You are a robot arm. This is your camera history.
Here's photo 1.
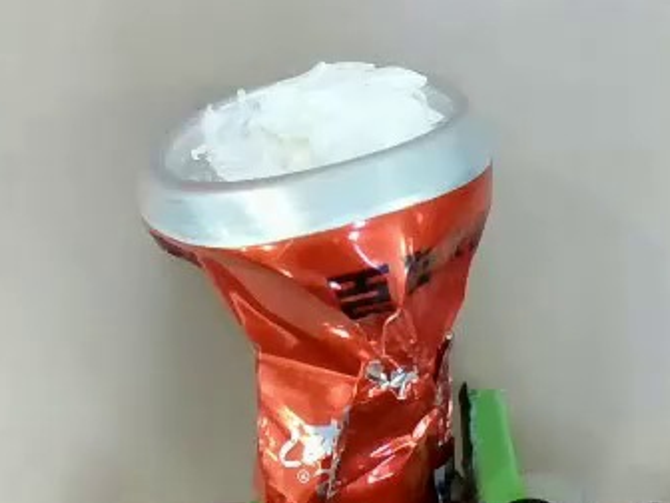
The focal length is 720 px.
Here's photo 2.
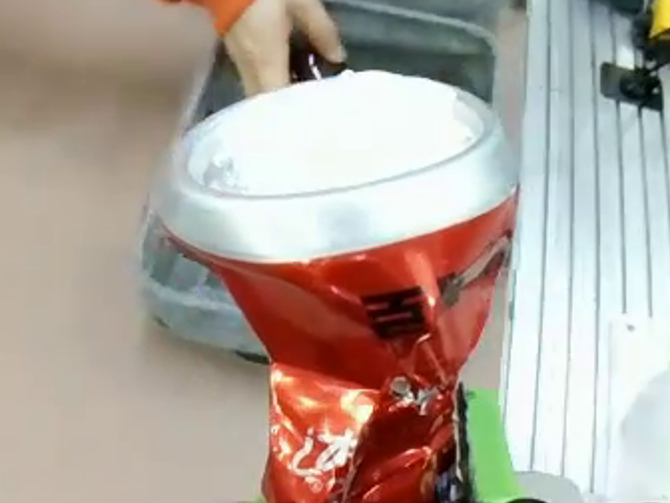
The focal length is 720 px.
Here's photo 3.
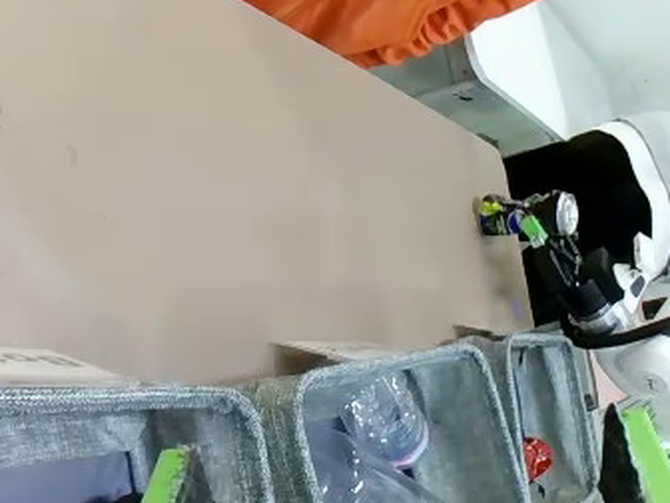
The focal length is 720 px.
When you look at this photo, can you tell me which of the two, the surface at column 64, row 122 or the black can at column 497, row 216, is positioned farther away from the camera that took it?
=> black can at column 497, row 216
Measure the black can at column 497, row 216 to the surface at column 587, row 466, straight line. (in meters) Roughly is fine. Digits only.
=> 0.37
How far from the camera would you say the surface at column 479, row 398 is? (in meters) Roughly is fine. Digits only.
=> 0.64
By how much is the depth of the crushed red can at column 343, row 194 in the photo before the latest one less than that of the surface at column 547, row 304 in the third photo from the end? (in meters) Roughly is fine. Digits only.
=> 0.06
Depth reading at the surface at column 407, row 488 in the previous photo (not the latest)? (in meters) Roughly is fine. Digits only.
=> 0.12
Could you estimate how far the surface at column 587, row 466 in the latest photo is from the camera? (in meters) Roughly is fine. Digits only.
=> 0.91
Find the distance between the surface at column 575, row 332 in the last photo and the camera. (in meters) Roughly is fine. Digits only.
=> 0.97
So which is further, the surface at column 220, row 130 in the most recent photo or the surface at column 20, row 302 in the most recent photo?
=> surface at column 220, row 130 in the most recent photo
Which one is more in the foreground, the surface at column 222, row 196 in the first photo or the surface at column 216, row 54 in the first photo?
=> surface at column 222, row 196 in the first photo
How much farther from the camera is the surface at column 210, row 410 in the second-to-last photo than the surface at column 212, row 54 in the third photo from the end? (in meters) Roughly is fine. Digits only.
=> 0.34
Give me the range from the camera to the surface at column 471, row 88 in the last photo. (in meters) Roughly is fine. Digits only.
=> 1.50
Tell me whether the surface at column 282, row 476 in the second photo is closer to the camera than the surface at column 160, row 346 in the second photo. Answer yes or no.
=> Yes
